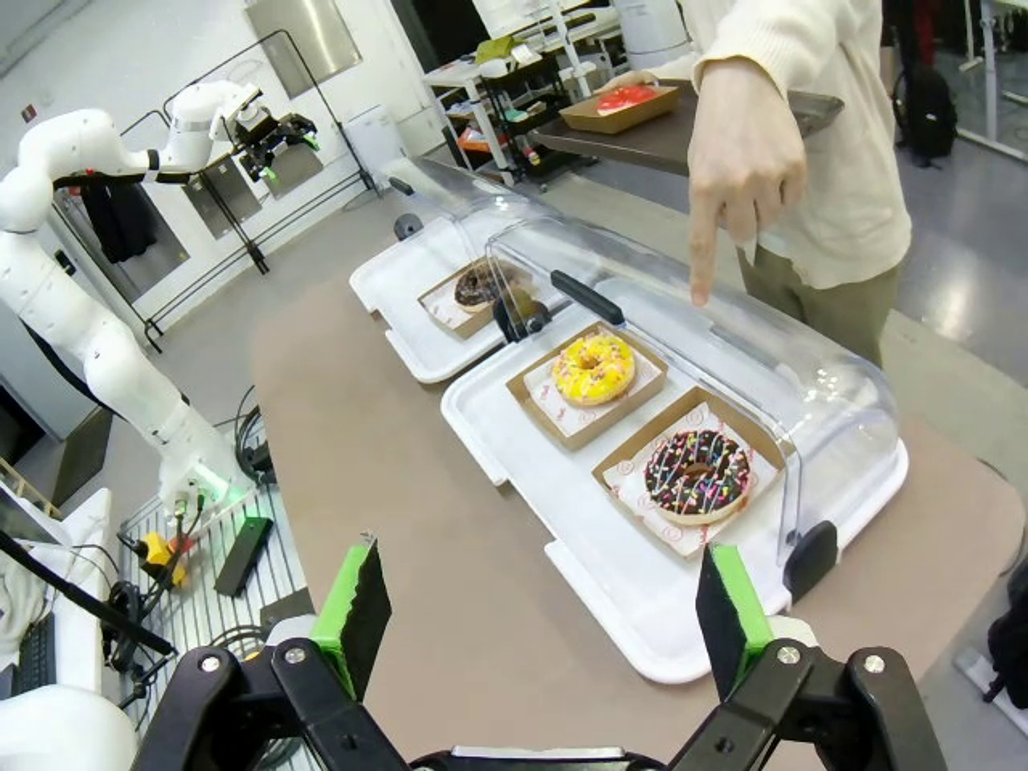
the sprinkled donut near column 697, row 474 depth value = 49.0 centimeters.
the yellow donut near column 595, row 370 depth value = 62.4 centimeters.
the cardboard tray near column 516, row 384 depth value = 67.1 centimeters.
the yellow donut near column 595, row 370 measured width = 8.9 centimeters.
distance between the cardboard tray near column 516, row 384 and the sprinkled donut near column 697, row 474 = 25.4 centimeters.
